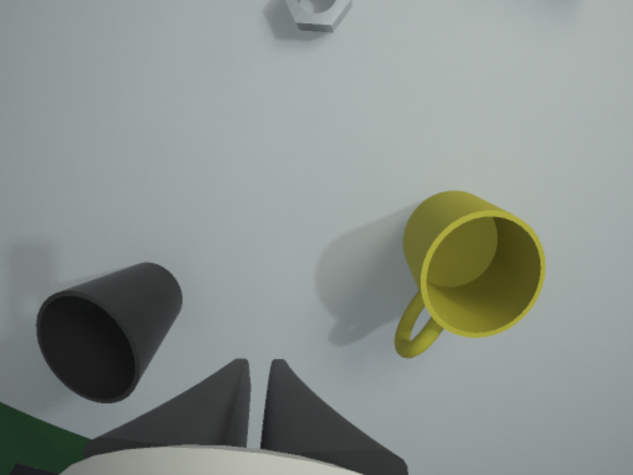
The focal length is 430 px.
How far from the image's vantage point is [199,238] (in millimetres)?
297

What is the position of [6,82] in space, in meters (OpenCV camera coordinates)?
(-0.260, -0.126, 0.281)

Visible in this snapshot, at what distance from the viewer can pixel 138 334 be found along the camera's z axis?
0.726 ft

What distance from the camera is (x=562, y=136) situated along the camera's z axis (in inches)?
10.27

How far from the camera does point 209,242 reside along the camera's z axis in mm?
297

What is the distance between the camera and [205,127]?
279 millimetres

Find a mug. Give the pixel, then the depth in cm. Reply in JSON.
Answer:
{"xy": [468, 269], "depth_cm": 28.3}

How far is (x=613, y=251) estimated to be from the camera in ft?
0.906

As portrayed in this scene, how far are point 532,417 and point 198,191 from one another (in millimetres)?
322

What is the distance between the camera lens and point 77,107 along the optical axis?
0.924 feet

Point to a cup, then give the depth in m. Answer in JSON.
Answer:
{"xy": [99, 339], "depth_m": 0.269}

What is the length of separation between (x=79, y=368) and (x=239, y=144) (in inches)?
7.19

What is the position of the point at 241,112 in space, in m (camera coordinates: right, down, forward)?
(-0.050, -0.082, 0.275)

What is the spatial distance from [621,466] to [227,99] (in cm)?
49.9

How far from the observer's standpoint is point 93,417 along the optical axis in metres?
0.349
